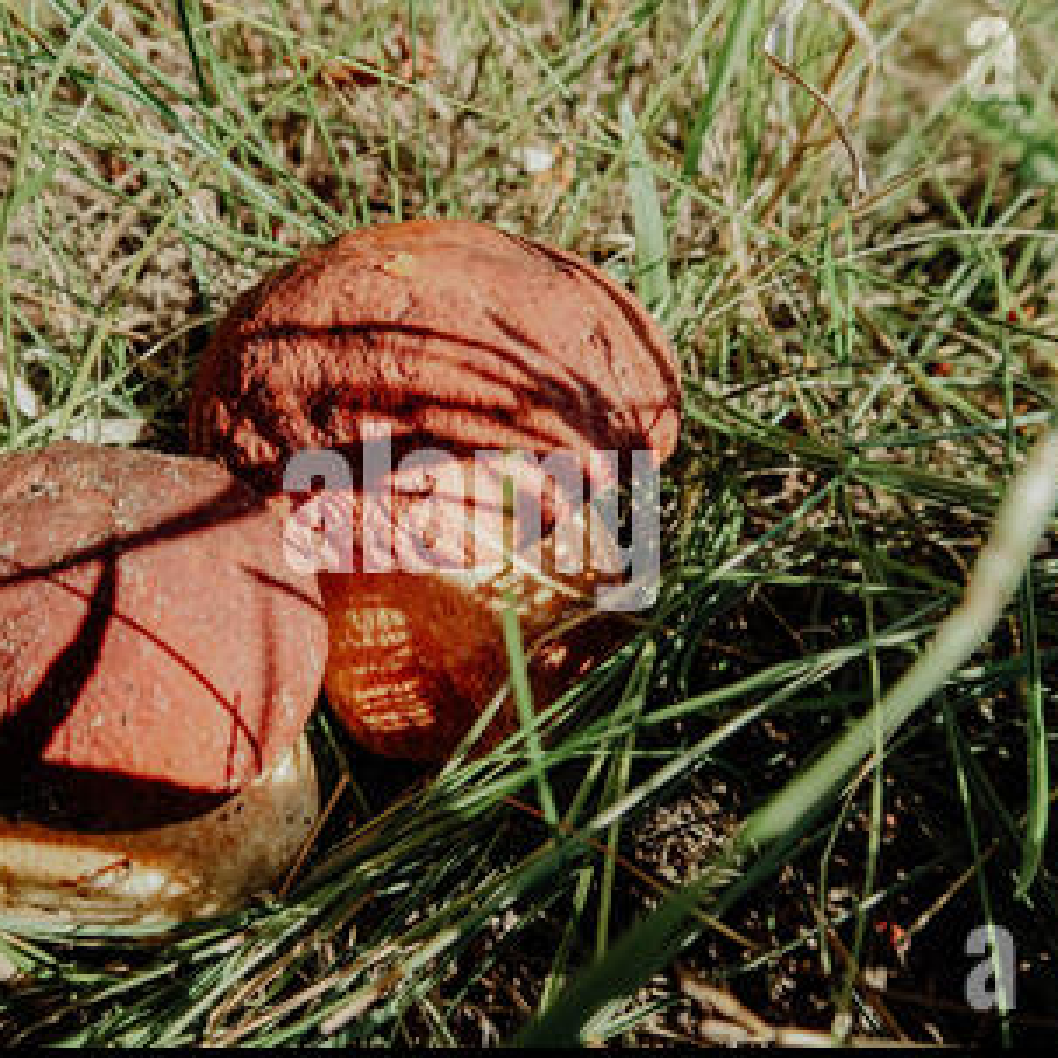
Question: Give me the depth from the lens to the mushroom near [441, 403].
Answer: 22.4 cm

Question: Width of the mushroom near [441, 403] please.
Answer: 8.8 cm

